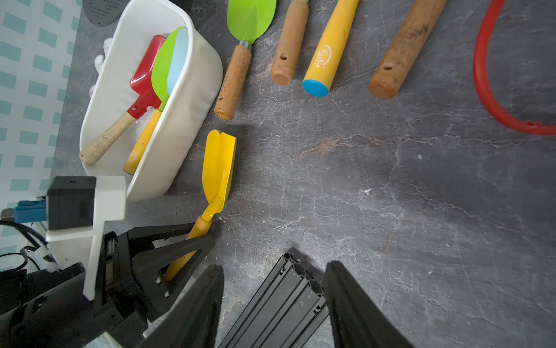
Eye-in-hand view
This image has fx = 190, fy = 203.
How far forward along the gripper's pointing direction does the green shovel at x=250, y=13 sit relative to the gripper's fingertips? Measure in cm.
About 23.3 cm
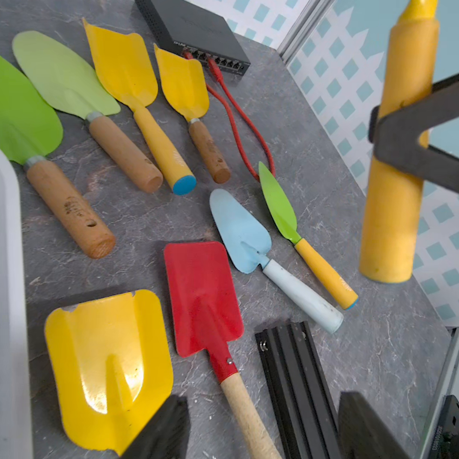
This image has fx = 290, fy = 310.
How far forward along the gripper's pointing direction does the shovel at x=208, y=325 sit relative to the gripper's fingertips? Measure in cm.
About 13.4 cm
